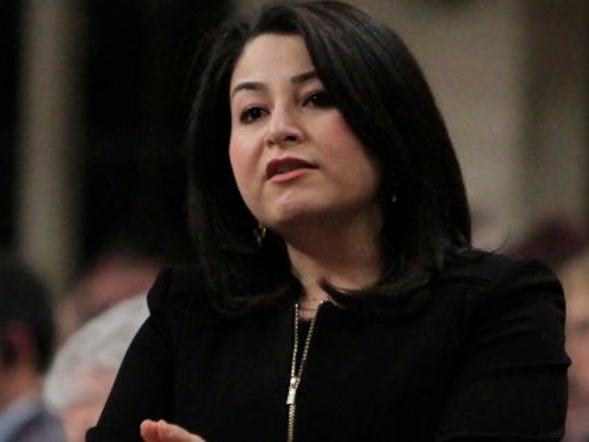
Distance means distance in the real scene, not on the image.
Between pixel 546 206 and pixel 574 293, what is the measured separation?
27.8 feet

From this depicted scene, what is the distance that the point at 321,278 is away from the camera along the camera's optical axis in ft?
20.3

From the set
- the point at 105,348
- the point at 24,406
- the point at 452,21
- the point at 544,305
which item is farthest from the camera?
the point at 452,21

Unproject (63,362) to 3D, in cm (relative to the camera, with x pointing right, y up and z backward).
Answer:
(-45, -27, -927)

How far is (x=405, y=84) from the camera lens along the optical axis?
6071mm

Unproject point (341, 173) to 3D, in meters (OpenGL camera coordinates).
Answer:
(0.06, 0.06, -6.03)

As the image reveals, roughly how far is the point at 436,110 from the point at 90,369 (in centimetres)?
284

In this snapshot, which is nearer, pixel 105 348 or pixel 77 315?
pixel 105 348

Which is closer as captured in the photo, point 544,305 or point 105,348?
point 544,305

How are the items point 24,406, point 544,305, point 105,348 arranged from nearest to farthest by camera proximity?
point 544,305 < point 105,348 < point 24,406

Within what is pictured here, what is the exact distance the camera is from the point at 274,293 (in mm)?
6207

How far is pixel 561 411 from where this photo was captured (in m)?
5.90

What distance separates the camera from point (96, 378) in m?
8.87

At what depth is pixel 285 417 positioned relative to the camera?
5.96 metres

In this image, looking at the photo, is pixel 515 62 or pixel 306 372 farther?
pixel 515 62

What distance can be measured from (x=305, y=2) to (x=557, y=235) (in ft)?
32.2

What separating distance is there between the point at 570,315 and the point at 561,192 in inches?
350

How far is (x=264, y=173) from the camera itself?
20.0 feet

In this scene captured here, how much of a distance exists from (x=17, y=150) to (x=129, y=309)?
15.7 metres

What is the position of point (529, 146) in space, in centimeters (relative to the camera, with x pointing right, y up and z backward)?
(106, 34, -2157)

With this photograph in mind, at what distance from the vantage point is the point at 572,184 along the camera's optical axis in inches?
864

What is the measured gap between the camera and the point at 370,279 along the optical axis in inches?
243

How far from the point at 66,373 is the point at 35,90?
1449 centimetres
